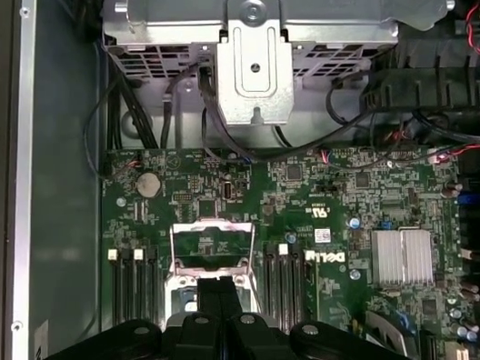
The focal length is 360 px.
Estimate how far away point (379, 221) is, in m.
0.302
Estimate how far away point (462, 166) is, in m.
0.301
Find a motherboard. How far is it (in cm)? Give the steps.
Position in the image: (340, 244)
Endpoints: (101, 248), (459, 253)
Size in pixels = √((459 - 101)² + (253 - 248)²) = 358 px
Real size ≈ 30.0 cm
Distance from the camera = focal length · real size / size in pixels = 360 · 30.0 / 358 = 30.2 cm
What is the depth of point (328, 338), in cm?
10.2
